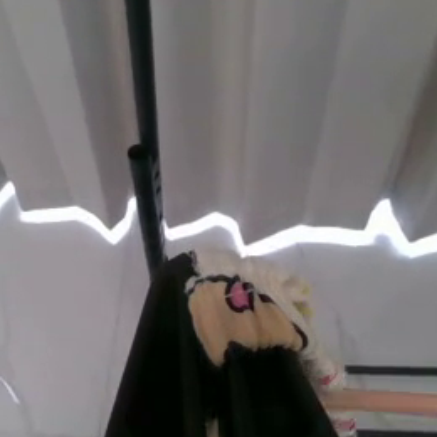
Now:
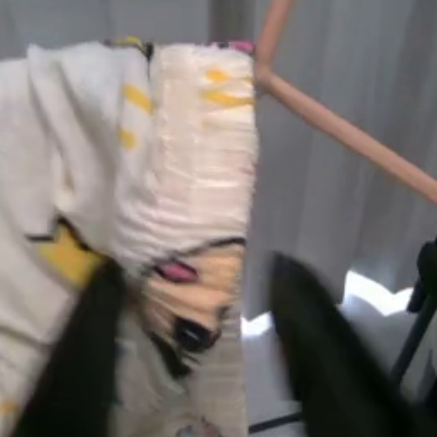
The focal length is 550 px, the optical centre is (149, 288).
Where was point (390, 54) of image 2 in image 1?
out of view
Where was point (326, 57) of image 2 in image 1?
out of view
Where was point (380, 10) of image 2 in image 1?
out of view
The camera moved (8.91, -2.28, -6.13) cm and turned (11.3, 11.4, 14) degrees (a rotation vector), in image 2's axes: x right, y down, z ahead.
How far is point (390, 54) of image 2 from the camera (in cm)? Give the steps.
Match in image 1: out of view, so can't triangulate
Estimated depth ≈ 101.3 cm
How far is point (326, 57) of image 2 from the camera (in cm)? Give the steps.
Match in image 1: out of view, so can't triangulate
Estimated depth ≈ 99.8 cm
